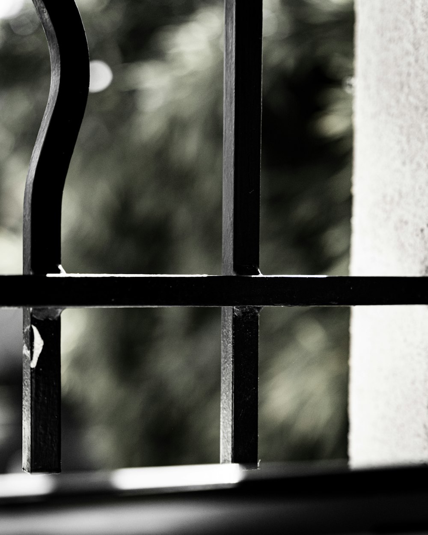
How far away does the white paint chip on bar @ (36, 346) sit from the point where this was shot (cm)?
Around 38.6 centimeters
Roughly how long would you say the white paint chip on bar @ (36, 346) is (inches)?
Around 0.7 inches
